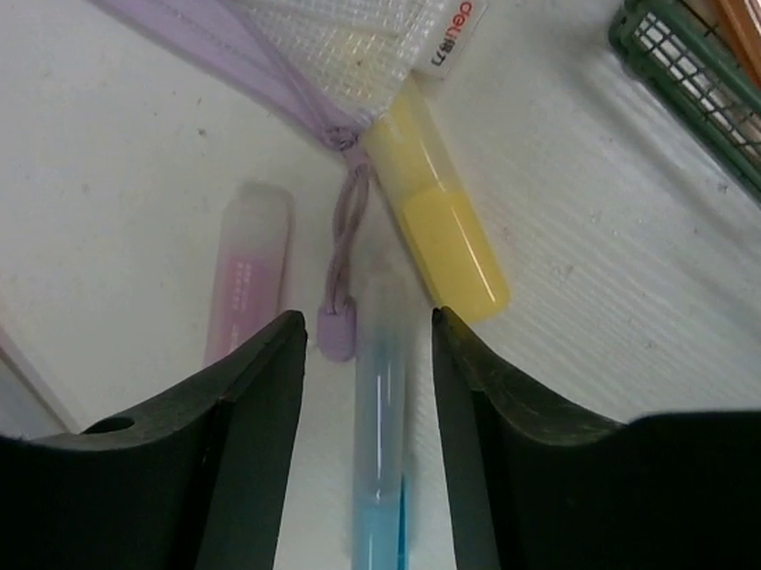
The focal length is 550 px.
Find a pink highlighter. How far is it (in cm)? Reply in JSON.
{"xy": [249, 266], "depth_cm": 19.3}
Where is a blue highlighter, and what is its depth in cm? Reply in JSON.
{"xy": [382, 465], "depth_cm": 18.2}
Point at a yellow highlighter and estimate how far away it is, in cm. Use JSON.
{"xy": [439, 210], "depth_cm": 16.8}
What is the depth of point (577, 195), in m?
0.17
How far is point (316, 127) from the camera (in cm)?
17.5
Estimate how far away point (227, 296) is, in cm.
19.5
